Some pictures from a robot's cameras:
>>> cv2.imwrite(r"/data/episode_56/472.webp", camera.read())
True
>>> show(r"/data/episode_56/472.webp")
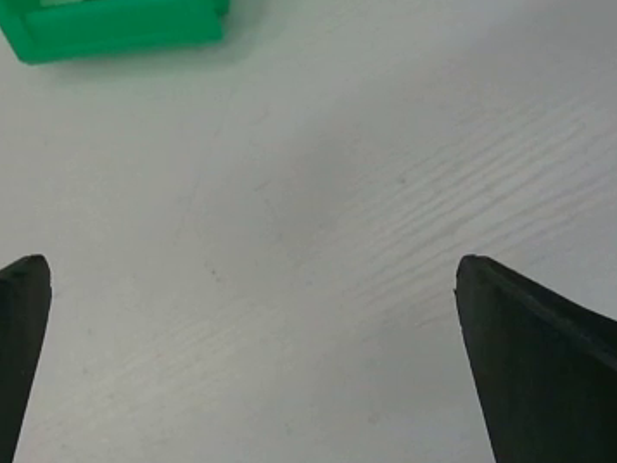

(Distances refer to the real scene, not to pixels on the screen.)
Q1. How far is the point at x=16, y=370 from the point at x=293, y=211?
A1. 0.201 metres

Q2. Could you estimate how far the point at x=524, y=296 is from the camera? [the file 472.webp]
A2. 0.118 metres

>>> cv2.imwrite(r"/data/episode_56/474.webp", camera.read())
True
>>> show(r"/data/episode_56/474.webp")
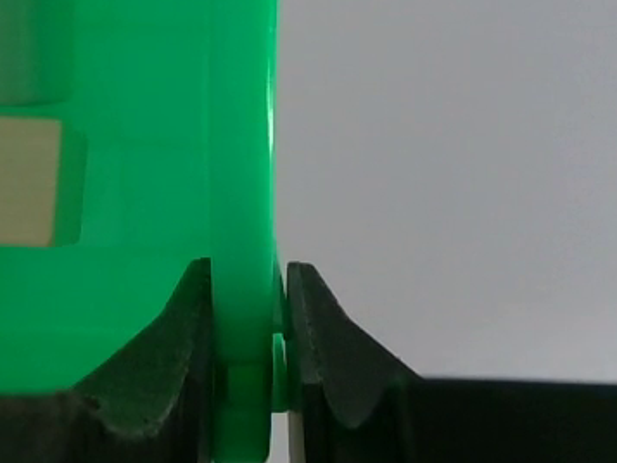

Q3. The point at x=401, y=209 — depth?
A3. 0.385 metres

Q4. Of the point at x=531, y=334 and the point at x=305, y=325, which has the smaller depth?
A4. The point at x=305, y=325

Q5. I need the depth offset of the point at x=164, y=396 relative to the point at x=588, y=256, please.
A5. -0.328 metres

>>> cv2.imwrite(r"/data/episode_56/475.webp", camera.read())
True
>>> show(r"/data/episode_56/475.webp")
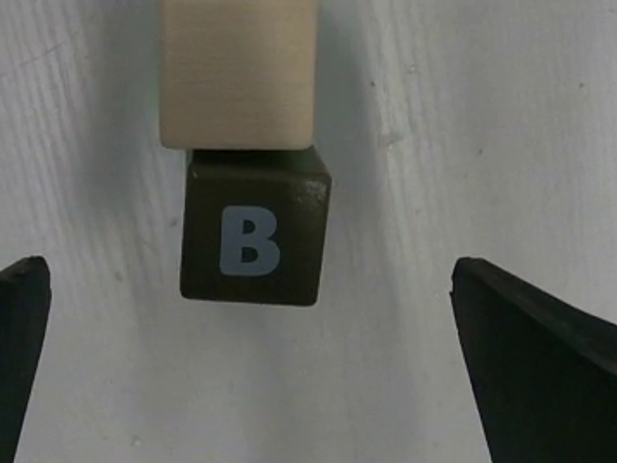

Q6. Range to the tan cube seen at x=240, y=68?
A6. 0.125 metres

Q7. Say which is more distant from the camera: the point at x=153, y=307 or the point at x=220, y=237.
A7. The point at x=153, y=307

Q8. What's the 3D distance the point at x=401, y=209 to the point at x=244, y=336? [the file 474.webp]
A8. 0.278 metres

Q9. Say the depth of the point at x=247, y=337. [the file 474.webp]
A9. 0.116 metres

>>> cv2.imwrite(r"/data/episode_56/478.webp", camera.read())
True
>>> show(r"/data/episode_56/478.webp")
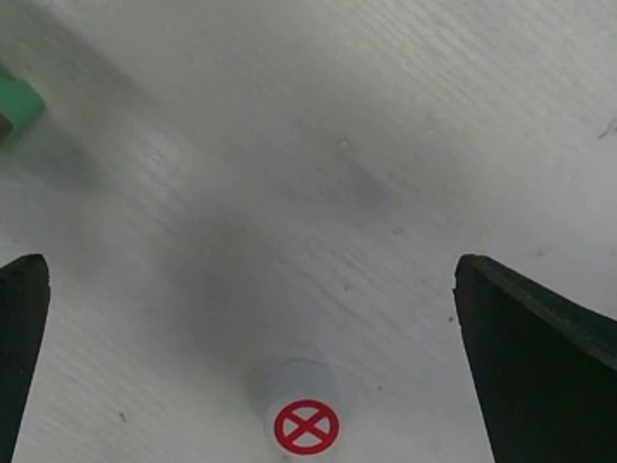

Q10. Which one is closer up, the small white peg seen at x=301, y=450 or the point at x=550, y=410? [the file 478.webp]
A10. The point at x=550, y=410

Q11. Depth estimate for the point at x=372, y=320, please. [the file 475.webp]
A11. 0.214 metres

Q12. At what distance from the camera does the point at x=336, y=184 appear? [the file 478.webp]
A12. 0.183 metres

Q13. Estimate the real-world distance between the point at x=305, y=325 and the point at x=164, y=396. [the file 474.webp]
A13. 0.032 metres

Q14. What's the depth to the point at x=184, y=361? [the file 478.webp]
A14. 0.198 metres

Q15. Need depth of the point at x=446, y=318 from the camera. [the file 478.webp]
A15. 0.199 metres

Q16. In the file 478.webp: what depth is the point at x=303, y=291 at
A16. 0.193 metres

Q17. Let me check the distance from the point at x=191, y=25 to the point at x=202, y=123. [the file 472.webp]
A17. 0.054 metres

